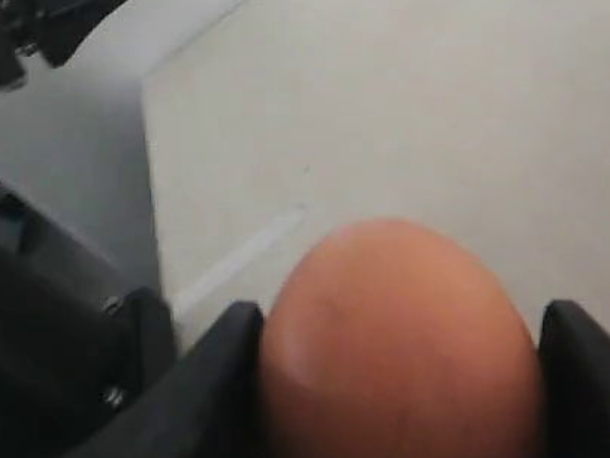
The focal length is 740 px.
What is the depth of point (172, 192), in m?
0.556
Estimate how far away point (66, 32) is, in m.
0.306
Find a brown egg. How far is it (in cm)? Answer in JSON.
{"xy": [404, 412], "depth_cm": 8.9}
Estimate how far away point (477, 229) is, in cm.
35.4
